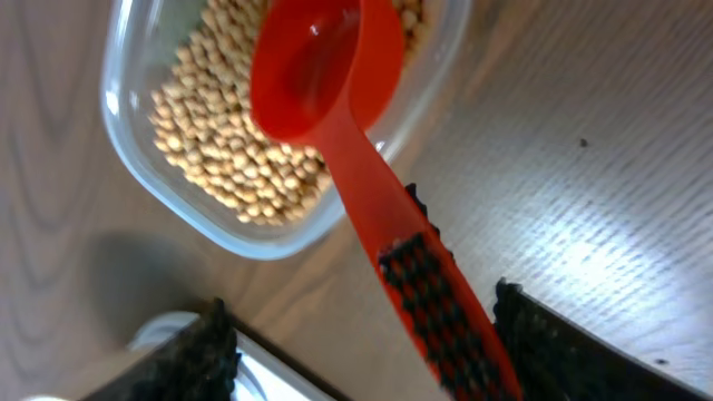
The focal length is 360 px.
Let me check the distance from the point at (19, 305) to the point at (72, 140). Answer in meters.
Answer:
0.256 m
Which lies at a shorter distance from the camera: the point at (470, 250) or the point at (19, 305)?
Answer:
the point at (470, 250)
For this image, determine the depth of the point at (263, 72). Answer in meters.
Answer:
0.145 m
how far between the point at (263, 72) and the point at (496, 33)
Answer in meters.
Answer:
0.110 m
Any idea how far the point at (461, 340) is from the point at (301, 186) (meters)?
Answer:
0.110 m
